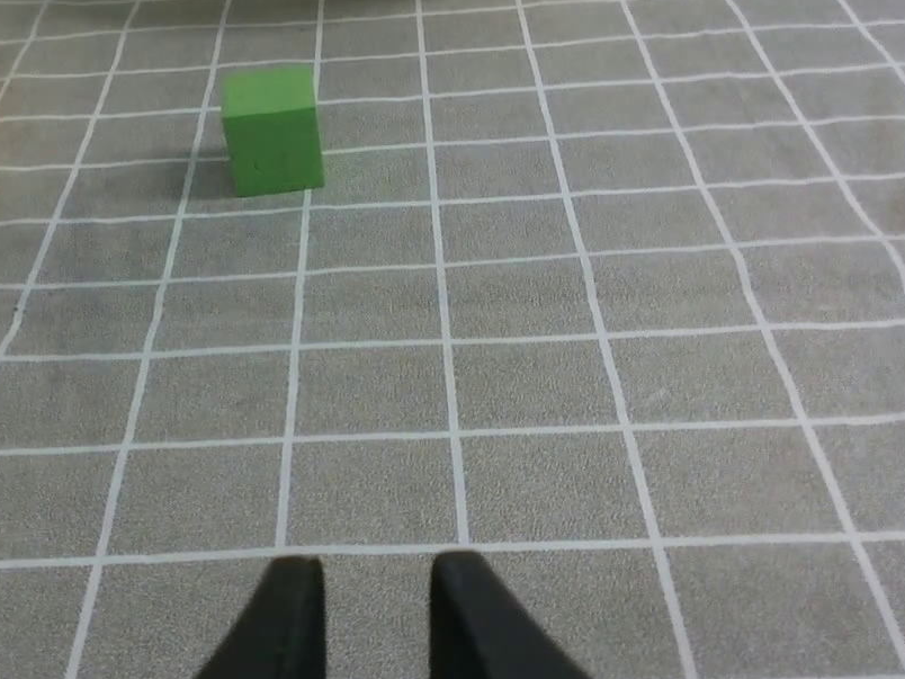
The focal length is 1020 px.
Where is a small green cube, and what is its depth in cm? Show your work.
Pixel: (267, 107)
Opposite edges: (264, 70), (278, 192)
Apparent size = √((278 − 264)² + (192 − 70)²) = 123 px
Real size ≈ 4.6 cm
Depth = focal length × real size / apparent size = 1020 × 4.6 / 123 = 38.1 cm
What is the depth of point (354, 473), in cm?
28.4
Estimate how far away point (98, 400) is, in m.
0.314
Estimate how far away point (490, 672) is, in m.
0.087
